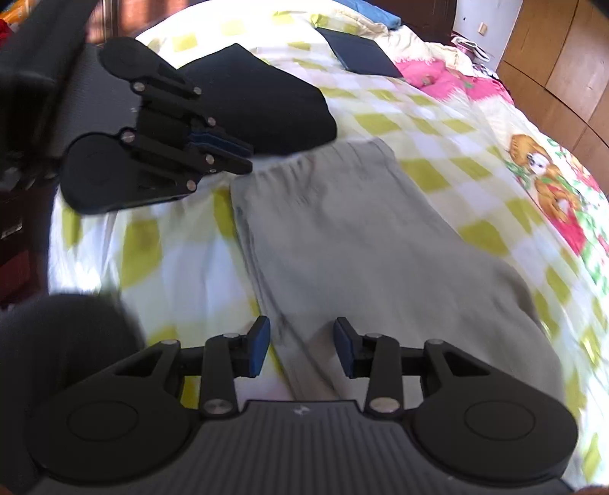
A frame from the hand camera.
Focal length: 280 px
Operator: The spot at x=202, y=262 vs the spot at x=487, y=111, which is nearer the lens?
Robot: the spot at x=202, y=262
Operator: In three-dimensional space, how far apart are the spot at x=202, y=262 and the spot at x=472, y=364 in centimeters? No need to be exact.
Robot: 17 centimeters
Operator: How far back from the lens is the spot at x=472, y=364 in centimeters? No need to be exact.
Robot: 7 centimeters
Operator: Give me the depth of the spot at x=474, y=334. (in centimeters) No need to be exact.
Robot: 18 centimeters
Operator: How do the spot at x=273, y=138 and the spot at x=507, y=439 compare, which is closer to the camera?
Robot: the spot at x=507, y=439
